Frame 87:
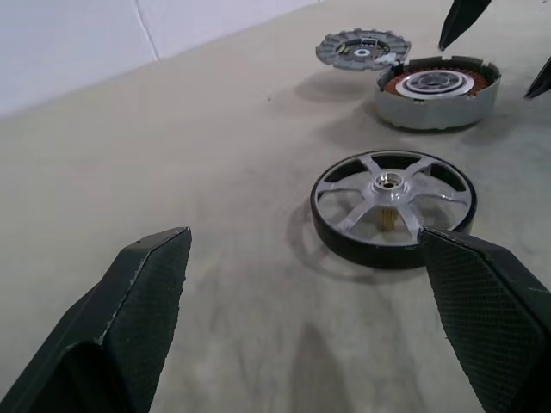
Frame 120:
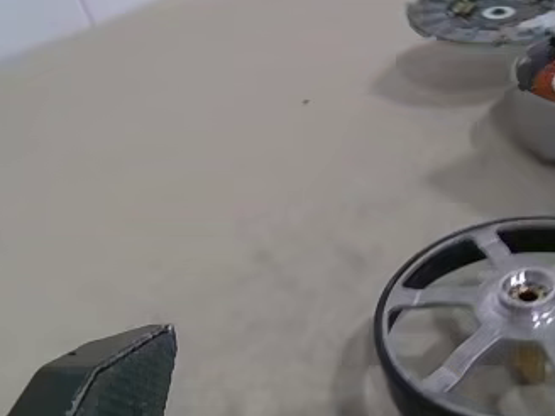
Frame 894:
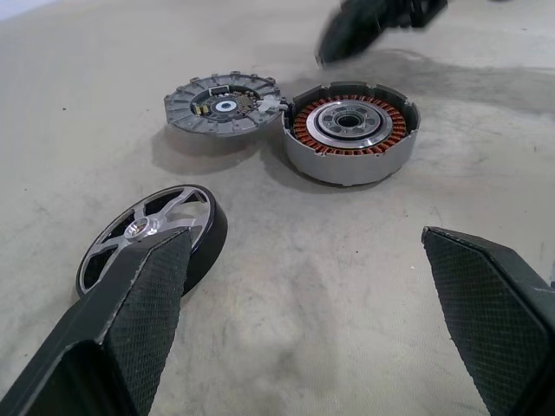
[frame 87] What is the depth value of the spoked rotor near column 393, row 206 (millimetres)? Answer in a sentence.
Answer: The range from the camera to the spoked rotor near column 393, row 206 is 170 millimeters.
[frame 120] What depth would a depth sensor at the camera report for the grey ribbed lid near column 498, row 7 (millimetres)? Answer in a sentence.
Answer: The depth at the grey ribbed lid near column 498, row 7 is 347 millimeters.
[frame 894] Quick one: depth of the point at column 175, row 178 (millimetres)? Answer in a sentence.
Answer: The z-distance from the camera to the point at column 175, row 178 is 253 millimeters.
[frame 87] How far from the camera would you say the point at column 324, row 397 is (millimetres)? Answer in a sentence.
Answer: The distance from the camera to the point at column 324, row 397 comes out to 133 millimeters.
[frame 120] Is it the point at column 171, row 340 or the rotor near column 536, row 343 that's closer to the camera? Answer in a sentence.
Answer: The nearer to the camera, of the point at column 171, row 340 and the rotor near column 536, row 343, is the point at column 171, row 340.
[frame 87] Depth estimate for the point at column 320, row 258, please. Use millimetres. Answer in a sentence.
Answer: The point at column 320, row 258 sits 189 millimeters from the camera.
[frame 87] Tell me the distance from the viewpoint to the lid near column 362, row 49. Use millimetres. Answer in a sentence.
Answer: The camera is separated from the lid near column 362, row 49 by 344 millimeters.
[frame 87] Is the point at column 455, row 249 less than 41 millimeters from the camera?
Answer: no
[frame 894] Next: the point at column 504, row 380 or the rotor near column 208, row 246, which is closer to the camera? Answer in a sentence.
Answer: Comparing the point at column 504, row 380 and the rotor near column 208, row 246, the smaller distance from the camera belongs to the point at column 504, row 380.
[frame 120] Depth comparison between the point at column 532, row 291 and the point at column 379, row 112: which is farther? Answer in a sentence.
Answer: Of the point at column 532, row 291 and the point at column 379, row 112, the one sitting further away is the point at column 379, row 112.
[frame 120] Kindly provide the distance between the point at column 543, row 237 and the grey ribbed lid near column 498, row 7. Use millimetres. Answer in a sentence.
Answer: As the crow flies, the point at column 543, row 237 to the grey ribbed lid near column 498, row 7 is 188 millimeters.
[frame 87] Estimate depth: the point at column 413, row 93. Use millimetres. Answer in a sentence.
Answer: The point at column 413, row 93 has a depth from the camera of 266 millimeters.
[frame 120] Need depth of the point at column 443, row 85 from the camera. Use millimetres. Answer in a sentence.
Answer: The camera is separated from the point at column 443, row 85 by 361 millimeters.
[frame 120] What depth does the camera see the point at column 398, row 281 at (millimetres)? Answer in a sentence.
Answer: The range from the camera to the point at column 398, row 281 is 193 millimeters.
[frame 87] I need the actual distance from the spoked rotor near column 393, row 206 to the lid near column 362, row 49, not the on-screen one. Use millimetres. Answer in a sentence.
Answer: The spoked rotor near column 393, row 206 and the lid near column 362, row 49 sit about 239 millimeters from each other.
